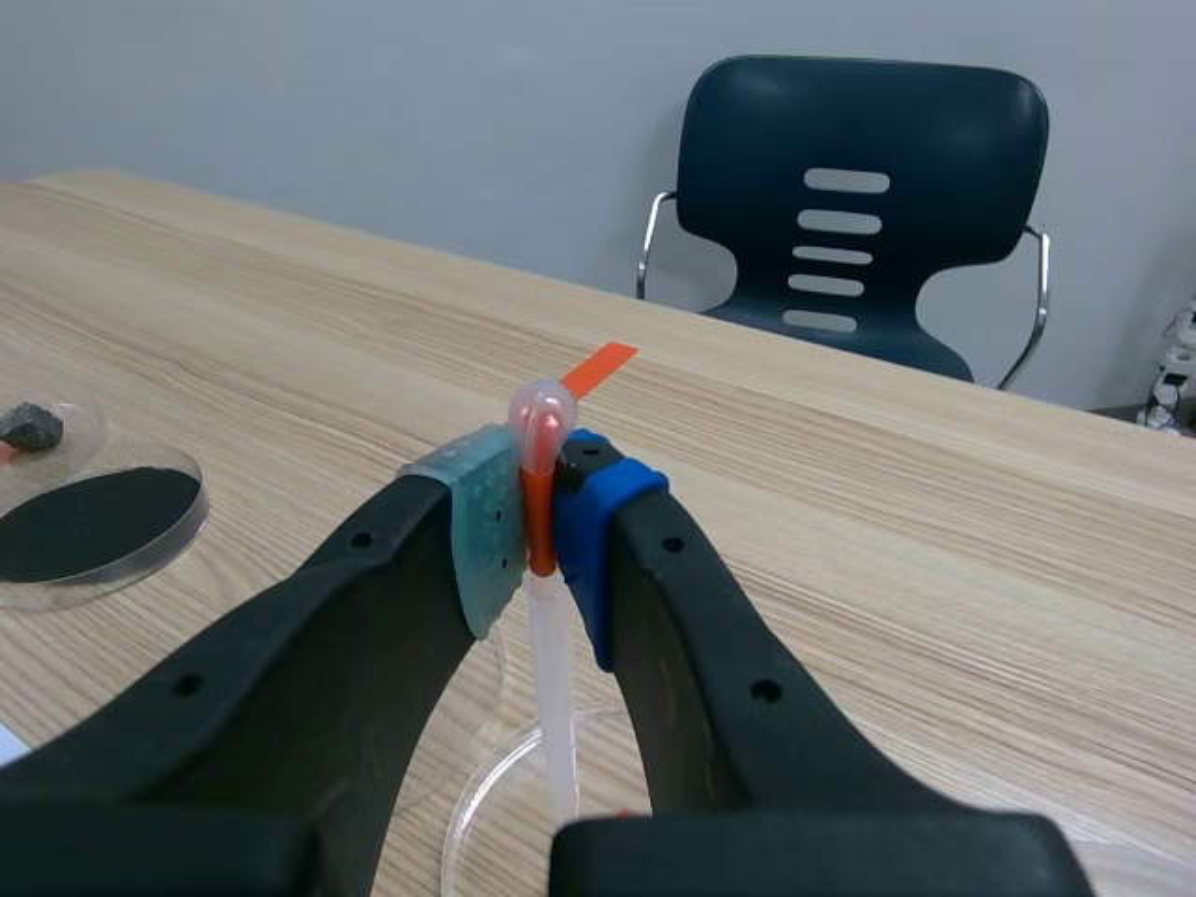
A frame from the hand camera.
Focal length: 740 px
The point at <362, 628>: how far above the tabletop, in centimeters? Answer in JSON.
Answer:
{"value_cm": 14.2}
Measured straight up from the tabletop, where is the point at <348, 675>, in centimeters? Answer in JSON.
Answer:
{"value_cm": 14.0}
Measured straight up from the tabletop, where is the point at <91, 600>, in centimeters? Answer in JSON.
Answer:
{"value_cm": 0.0}
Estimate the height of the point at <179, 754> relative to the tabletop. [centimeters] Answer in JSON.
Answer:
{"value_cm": 15.3}
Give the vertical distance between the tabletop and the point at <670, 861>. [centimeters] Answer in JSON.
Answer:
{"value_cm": 16.2}
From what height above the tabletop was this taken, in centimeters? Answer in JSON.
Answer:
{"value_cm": 20.5}
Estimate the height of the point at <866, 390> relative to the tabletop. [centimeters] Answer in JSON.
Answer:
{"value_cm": 0.0}
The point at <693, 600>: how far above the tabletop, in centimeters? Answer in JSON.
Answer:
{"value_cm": 14.7}
